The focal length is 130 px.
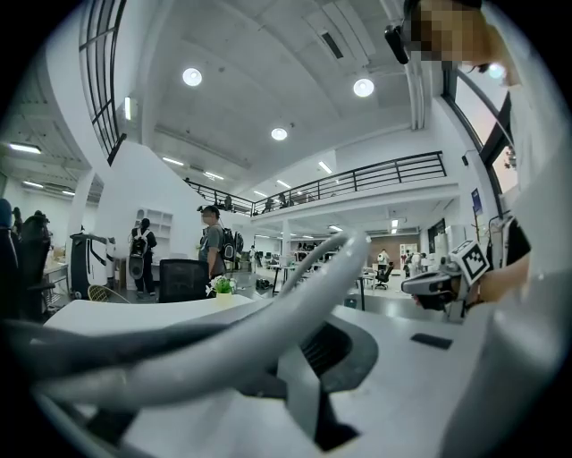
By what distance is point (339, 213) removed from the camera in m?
4.26

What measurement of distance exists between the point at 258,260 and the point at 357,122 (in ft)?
23.07

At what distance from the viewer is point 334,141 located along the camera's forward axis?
4512mm

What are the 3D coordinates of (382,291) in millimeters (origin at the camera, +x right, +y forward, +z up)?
(3557, 4171, -2359)

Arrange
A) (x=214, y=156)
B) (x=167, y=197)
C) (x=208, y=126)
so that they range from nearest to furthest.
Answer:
(x=167, y=197) → (x=208, y=126) → (x=214, y=156)

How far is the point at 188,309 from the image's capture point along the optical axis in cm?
64.0

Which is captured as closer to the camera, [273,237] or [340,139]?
[340,139]

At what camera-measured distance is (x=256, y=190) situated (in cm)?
782.3

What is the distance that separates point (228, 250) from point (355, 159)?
4.90 m

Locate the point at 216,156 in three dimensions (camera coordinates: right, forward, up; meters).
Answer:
(-3.445, 5.702, 3.544)

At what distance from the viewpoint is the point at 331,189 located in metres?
4.50

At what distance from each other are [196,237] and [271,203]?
3.40 m

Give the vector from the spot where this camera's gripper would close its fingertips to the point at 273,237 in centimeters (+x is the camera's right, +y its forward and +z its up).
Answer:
(-72.0, 665.6, -41.1)

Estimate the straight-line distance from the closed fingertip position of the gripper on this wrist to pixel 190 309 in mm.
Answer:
911

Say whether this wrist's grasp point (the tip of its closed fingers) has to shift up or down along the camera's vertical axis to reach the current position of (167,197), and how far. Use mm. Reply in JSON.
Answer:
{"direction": "up", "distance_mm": 894}

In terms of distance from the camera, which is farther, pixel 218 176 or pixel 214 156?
pixel 218 176

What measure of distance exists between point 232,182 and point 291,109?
5426 millimetres

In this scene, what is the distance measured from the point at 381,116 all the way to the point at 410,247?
635.2 centimetres

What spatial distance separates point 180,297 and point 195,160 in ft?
24.63

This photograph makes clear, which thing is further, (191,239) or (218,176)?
(218,176)

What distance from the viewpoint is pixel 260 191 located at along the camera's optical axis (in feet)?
26.17

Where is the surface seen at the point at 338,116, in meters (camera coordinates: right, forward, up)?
(1.875, 3.930, 4.099)

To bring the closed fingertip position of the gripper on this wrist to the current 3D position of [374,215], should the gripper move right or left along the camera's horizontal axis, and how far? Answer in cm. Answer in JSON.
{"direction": "right", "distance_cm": 313.4}

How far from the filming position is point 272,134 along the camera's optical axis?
13.241ft

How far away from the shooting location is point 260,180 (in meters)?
6.83

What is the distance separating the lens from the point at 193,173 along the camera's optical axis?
6347 mm

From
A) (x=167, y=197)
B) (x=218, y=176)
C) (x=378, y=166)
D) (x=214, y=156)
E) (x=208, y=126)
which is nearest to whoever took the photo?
(x=167, y=197)
